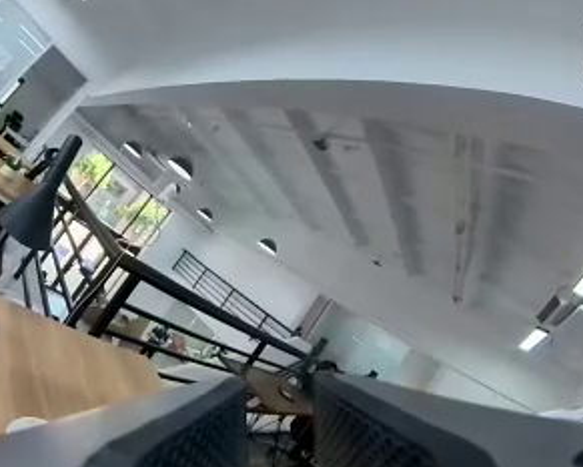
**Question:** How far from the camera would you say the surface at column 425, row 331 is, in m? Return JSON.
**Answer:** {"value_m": 5.494}

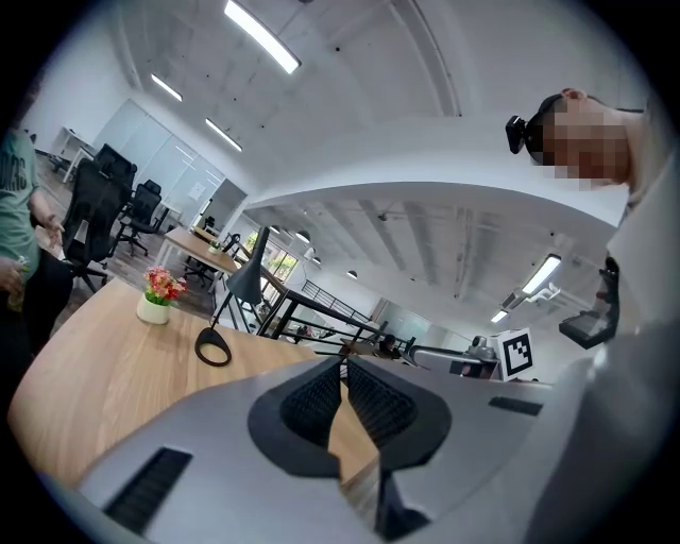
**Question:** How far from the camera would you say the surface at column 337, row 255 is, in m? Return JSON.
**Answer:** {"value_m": 6.352}

